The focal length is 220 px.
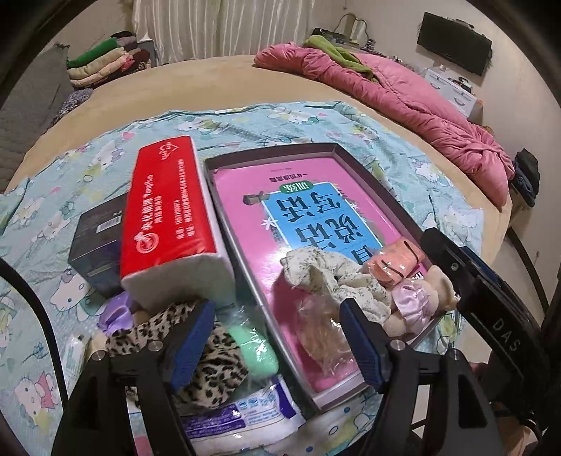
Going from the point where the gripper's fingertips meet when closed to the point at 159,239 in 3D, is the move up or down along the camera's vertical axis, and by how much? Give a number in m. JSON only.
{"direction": "up", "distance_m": 0.039}

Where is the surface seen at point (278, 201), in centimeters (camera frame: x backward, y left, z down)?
(-26.9, 0.0, -5.5)

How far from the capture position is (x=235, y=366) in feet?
0.387

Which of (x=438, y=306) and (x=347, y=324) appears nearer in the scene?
(x=347, y=324)

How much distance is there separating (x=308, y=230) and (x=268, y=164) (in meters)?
0.130

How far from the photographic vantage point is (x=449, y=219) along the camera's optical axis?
30.3 centimetres

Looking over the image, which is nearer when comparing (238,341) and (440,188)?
(238,341)

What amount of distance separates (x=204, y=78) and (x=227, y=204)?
0.795 meters

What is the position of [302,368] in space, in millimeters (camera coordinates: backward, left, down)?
(-160, -20, 104)

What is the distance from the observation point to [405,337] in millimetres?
175

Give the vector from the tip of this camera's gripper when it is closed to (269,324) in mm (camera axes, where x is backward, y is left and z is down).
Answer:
(-24, 7, 25)

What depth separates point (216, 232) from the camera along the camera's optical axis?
0.147 m

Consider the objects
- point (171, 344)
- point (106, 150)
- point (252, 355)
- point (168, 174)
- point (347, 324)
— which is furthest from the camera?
point (106, 150)

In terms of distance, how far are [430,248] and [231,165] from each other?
0.262m

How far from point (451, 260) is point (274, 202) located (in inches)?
8.23

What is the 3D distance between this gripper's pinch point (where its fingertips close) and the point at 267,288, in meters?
0.073

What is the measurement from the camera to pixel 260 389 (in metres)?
0.132

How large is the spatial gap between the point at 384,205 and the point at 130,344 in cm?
34.0

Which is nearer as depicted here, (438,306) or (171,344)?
(171,344)

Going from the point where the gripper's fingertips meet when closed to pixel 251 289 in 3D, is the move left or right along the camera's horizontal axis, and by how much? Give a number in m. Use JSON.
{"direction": "left", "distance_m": 0.022}

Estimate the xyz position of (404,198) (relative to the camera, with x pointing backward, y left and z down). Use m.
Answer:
(-0.316, -0.214, -0.080)

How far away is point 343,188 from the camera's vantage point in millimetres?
306

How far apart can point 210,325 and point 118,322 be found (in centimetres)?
9.9

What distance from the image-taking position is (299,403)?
0.134 m

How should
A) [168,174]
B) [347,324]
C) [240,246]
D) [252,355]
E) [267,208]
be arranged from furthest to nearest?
[267,208] → [240,246] → [168,174] → [252,355] → [347,324]

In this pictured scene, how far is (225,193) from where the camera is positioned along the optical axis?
263mm

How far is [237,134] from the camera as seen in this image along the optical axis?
0.374 meters
